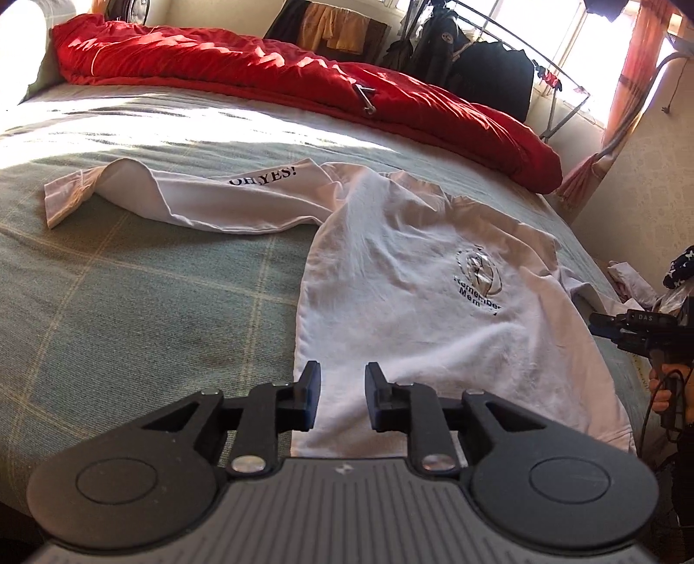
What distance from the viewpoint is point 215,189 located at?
12.18 inches

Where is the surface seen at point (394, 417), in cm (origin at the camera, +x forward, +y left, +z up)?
(9.5, -1.6, -3.9)

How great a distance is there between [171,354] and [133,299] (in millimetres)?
59

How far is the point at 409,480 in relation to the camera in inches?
2.15

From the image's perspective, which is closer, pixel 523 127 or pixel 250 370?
pixel 250 370

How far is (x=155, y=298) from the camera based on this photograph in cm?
22.0

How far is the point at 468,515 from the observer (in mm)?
44

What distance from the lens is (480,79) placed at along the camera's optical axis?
1683 mm

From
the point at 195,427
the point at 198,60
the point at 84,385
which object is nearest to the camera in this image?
the point at 195,427

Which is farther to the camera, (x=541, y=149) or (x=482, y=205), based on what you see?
(x=541, y=149)

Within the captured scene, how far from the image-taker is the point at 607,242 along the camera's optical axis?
4.862 feet

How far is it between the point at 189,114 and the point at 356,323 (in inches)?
21.17

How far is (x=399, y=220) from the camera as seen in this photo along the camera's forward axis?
16.37 inches

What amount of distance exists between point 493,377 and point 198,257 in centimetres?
29.6

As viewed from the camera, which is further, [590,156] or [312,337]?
[590,156]

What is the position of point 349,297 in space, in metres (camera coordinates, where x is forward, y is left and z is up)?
(0.296, -0.005, -0.004)

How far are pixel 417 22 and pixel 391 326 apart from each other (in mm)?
2127

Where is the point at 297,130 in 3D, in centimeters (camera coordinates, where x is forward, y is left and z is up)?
(58.8, 9.2, 32.6)

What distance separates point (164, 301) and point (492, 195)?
72.7 cm

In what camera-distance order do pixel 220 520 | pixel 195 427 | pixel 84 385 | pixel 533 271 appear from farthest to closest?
pixel 533 271 > pixel 84 385 > pixel 195 427 > pixel 220 520

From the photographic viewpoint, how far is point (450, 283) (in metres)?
0.361

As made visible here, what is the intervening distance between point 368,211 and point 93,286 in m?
0.305

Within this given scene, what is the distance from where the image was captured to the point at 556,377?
31.5 cm
